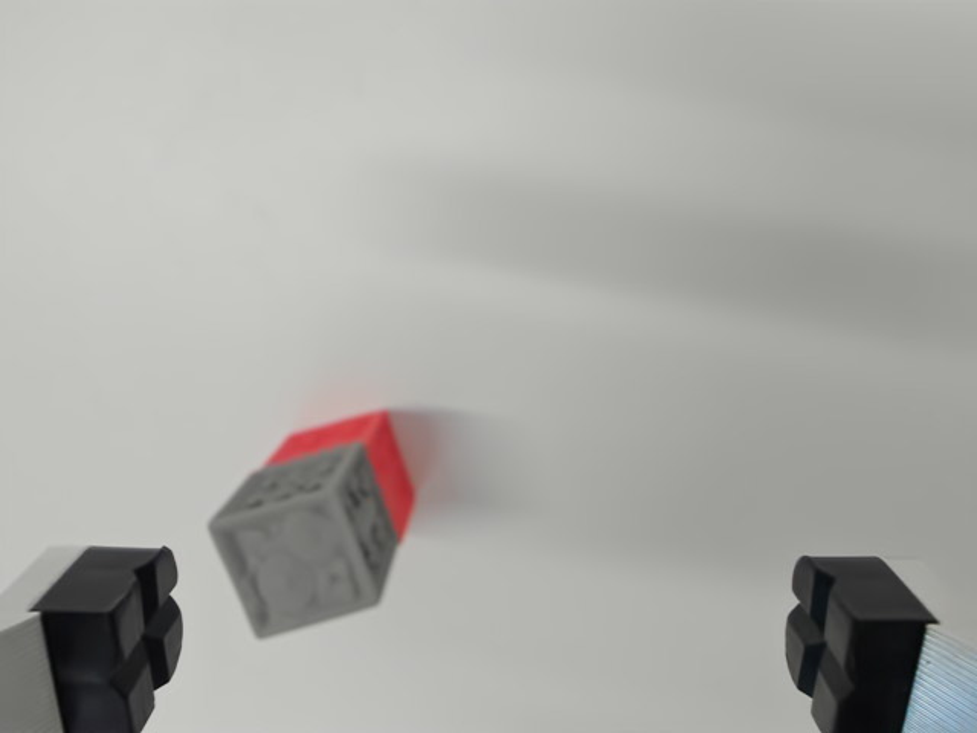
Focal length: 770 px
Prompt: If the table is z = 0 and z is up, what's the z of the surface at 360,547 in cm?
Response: 10.5 cm.

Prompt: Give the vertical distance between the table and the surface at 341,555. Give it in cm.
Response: 10.7 cm.

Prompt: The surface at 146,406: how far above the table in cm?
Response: 0.0 cm.

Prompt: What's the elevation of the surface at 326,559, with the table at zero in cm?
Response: 10.7 cm.

